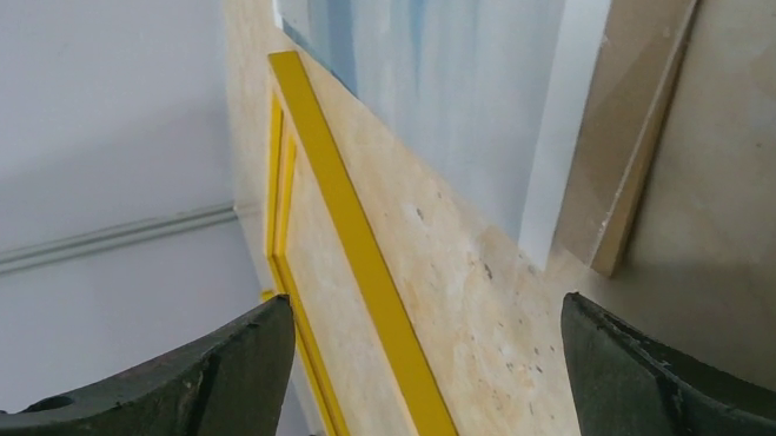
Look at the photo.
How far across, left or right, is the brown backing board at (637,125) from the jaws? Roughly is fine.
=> Right 2 inches.
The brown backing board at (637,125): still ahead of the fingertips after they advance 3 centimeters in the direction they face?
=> Nope.
